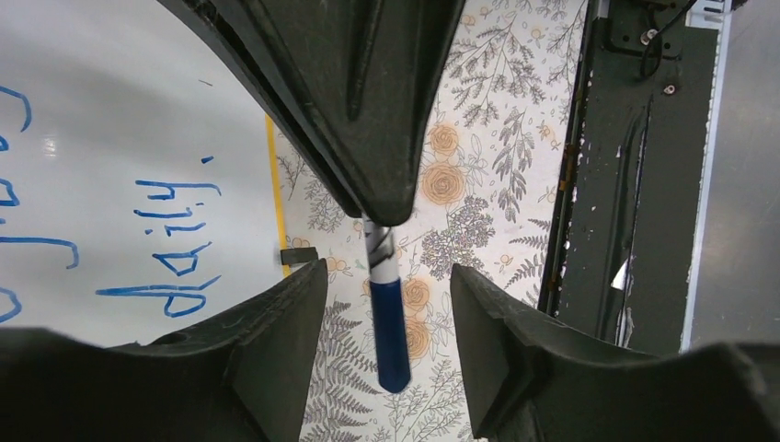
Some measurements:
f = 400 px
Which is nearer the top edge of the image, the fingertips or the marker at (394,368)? the fingertips
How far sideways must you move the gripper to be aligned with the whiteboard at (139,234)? left 16.3 cm
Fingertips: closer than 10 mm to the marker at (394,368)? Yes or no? no
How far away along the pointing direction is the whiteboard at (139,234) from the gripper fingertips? 7.8 cm
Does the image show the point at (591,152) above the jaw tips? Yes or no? yes
